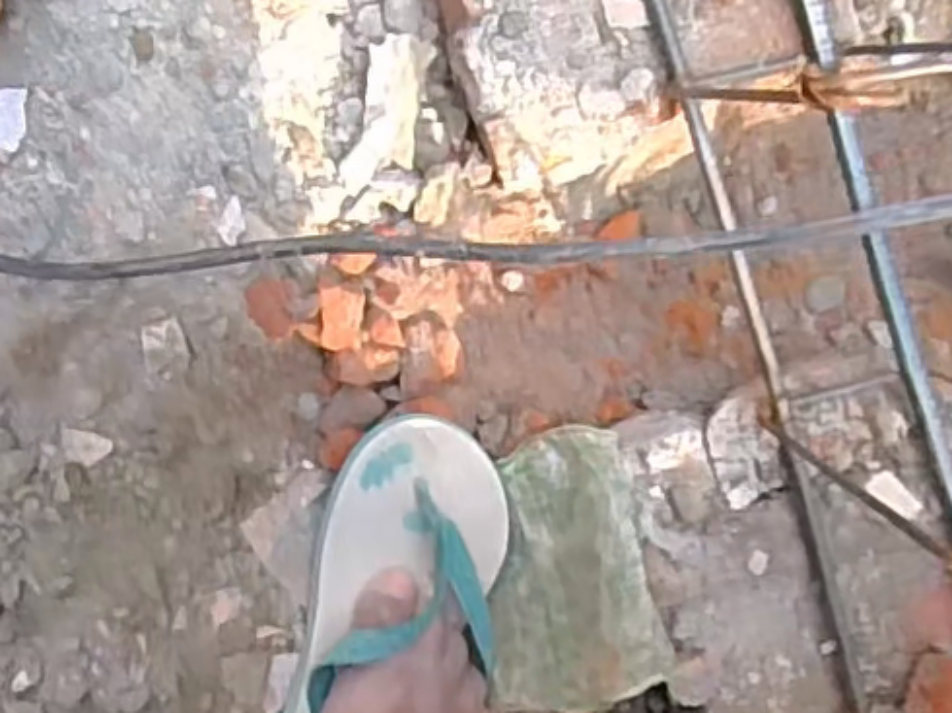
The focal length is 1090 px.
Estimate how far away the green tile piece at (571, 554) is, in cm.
62.9
